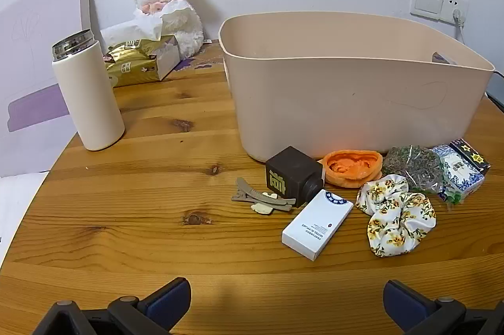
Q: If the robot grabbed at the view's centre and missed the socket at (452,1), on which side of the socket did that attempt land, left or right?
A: Left
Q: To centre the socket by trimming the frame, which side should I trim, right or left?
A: Left
